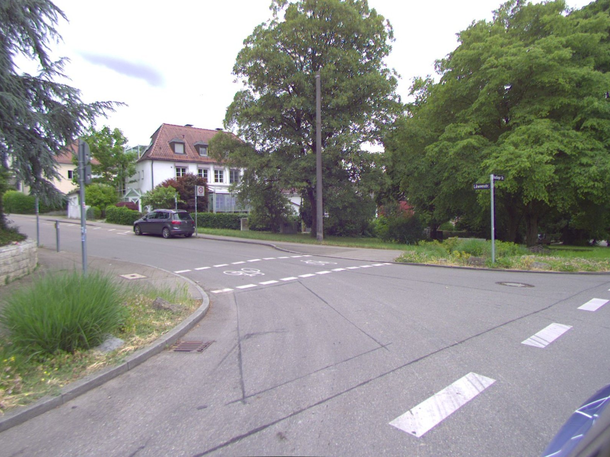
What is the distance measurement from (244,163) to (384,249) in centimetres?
998

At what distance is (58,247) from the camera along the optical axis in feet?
55.2

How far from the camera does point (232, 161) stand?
23499 millimetres

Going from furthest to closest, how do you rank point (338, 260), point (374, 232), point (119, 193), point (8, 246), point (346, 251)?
point (119, 193)
point (374, 232)
point (346, 251)
point (338, 260)
point (8, 246)

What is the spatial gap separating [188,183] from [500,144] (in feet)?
86.3

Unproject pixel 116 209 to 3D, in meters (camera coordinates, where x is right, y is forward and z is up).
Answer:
(-15.53, 30.38, 1.51)

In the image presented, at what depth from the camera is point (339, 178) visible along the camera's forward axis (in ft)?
77.8

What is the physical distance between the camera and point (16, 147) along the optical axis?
9.03 m

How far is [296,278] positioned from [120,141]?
3641cm

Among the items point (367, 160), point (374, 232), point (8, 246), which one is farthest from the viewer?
point (374, 232)

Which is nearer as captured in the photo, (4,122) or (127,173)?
(4,122)

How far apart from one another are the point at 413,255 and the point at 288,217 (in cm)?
1869

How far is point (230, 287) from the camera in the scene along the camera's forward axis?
8963 millimetres

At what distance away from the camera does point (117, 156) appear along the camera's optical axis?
36.9 metres

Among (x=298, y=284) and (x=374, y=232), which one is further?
(x=374, y=232)

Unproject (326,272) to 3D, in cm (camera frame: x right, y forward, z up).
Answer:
(59, 1103, -123)

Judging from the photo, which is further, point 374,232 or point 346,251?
point 374,232

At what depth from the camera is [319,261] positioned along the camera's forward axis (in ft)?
43.5

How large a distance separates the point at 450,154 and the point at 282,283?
15.3 metres

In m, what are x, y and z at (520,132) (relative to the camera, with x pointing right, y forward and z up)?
(10.58, 19.19, 4.55)

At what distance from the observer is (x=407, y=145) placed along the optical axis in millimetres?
25910

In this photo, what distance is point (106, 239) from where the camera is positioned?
2001 cm

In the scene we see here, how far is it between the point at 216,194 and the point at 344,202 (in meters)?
17.8
